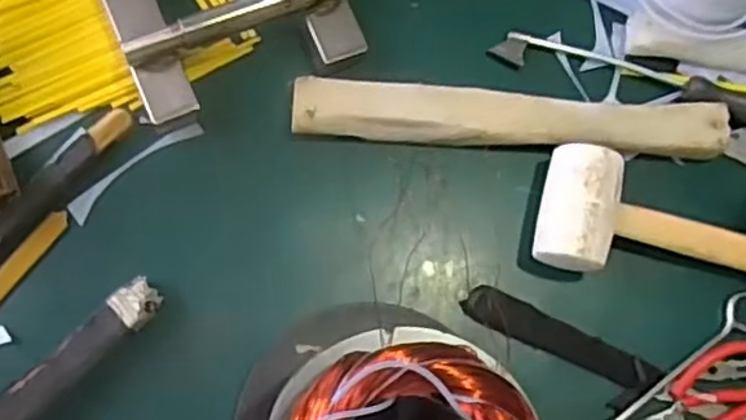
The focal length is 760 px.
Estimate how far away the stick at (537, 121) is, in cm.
59.4
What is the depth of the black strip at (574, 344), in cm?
57.5
